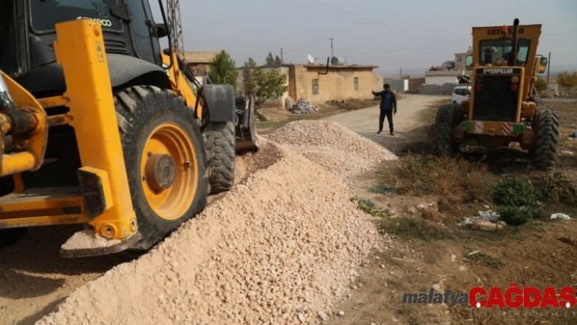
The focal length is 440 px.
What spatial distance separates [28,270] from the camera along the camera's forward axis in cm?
361

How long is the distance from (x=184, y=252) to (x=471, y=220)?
3.67m

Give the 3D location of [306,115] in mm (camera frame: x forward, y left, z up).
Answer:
(23281, -973, 2508)

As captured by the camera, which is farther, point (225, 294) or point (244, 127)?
point (244, 127)

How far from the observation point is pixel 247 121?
6539 millimetres

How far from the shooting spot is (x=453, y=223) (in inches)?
214

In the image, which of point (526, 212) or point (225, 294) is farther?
point (526, 212)

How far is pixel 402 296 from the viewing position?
3.51 m

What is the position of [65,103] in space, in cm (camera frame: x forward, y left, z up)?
(283, 144, 38)

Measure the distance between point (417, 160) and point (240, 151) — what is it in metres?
3.53

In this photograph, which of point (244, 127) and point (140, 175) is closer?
point (140, 175)

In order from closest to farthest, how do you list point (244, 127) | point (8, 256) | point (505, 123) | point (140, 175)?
point (140, 175) → point (8, 256) → point (244, 127) → point (505, 123)

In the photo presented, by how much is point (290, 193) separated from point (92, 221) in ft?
8.43

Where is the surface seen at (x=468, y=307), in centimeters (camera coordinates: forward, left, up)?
(336, -137, -111)

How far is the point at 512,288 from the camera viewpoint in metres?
3.65

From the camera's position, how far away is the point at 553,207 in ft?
19.7

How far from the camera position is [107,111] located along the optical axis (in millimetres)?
2842

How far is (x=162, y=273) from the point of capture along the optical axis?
3141 millimetres

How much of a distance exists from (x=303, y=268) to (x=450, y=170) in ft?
14.8

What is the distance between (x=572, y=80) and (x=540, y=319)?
4976 cm

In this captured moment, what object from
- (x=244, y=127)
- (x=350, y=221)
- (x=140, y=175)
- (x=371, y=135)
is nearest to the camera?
(x=140, y=175)

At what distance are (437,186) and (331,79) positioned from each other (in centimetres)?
2533

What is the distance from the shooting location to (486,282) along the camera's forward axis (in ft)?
12.4
